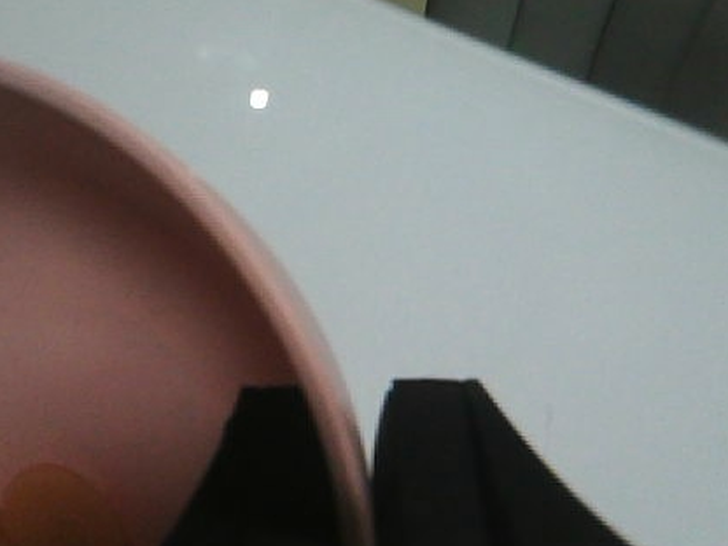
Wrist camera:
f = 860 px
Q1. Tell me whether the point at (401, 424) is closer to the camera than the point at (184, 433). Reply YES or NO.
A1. YES

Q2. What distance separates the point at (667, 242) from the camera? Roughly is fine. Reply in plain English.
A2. Somewhere near 559mm.

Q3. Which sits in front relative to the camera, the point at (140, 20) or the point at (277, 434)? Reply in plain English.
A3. Looks like the point at (277, 434).

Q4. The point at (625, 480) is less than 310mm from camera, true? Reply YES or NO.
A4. NO

